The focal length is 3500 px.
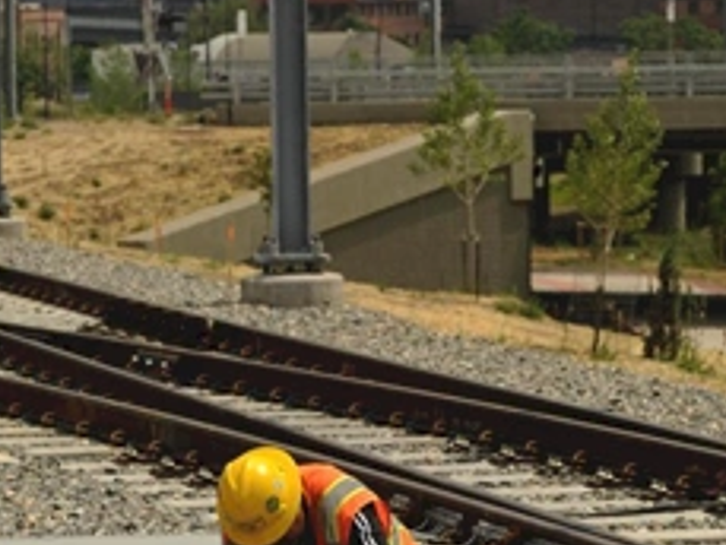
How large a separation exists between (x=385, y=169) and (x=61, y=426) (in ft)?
145

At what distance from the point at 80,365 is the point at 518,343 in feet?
23.7

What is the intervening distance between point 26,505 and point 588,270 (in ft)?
210

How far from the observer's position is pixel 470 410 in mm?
19168

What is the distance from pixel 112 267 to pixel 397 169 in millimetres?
29022

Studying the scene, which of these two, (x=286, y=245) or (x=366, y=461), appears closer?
(x=366, y=461)

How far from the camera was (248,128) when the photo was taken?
242 feet

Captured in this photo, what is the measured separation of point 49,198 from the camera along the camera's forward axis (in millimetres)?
58047

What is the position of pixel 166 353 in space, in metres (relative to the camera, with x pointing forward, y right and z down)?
(23.78, -1.33, 0.55)

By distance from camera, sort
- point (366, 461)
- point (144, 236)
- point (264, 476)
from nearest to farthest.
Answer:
1. point (264, 476)
2. point (366, 461)
3. point (144, 236)

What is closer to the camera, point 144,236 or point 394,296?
point 394,296

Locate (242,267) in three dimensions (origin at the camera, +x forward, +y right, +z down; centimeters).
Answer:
(4012, -138, -5)

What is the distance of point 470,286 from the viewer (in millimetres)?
61744

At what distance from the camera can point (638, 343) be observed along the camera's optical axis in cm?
3584

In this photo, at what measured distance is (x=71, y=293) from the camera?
30.4 metres

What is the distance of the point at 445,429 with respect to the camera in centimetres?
1930

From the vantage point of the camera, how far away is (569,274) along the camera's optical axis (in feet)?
259

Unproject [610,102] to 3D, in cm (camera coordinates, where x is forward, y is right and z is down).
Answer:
(6841, 484, -332)

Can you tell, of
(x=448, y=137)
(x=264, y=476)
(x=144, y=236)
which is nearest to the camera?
(x=264, y=476)

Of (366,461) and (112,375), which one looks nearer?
(366,461)

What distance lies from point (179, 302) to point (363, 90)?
48203 millimetres

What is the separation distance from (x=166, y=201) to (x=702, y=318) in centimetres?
975

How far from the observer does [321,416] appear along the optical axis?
812 inches
